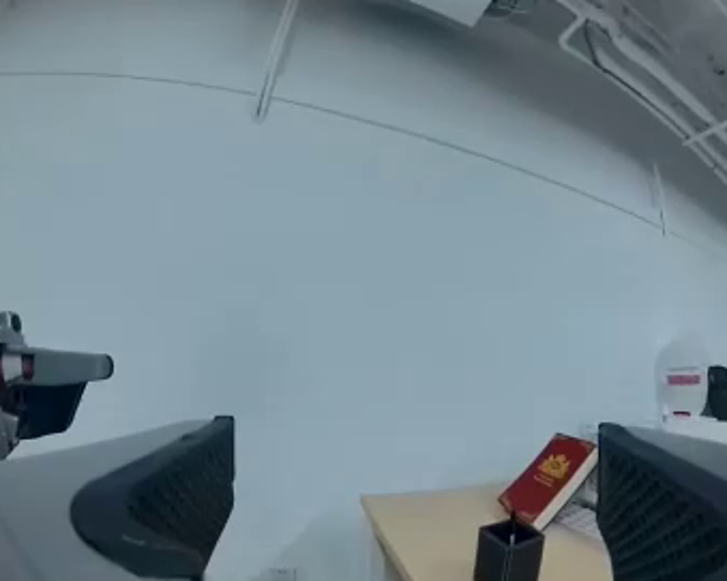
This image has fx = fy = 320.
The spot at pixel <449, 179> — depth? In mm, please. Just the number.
1327
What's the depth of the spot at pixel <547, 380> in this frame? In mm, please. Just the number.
1302
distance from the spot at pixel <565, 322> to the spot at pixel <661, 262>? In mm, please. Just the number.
1190
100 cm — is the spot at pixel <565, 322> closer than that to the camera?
Nope.
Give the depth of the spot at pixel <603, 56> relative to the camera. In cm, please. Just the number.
120.7
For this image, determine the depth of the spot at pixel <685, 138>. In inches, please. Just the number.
59.4
